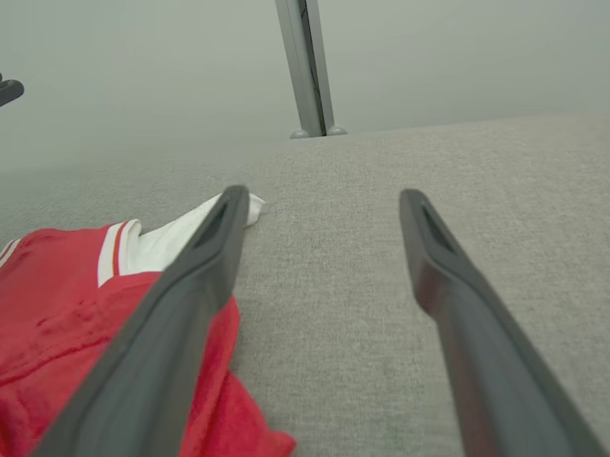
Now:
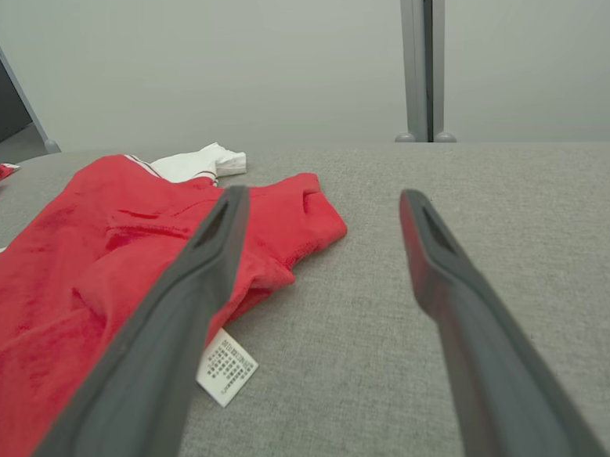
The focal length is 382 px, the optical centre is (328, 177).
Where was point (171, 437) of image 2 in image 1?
on the gripper
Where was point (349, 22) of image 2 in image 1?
[227, 23]
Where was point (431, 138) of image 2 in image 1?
[324, 133]
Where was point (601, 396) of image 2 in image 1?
[408, 356]
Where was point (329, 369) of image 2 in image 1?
hidden
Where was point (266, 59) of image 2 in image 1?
[147, 65]
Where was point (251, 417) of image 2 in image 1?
hidden
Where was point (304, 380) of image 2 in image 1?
hidden
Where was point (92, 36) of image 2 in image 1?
out of view
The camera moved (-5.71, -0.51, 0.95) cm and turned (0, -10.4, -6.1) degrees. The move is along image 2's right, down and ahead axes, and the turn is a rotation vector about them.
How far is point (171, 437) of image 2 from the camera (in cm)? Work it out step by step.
Match in image 1: it moves with the camera, so can't triangulate
Depth by eye: about 5.8 cm
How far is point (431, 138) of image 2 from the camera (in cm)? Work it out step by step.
Match in image 1: (324, 133)
Lens distortion: small
Corrected for the turn = (324, 133) rotated by (0, 10.4, 6.1) degrees = (399, 136)
Disparity in x = 399 - 431 = -32 px
Pixels from centre = 399 - 328 = 71 px
Depth = (focal length * move right - pixels from centre * move ahead) / disparity = (382 * (-5.71) - 71 * 0.95) / (-32) = (-2181.22 - 67.45) / (-32) = -2248.67 / (-32) = 70.3 cm
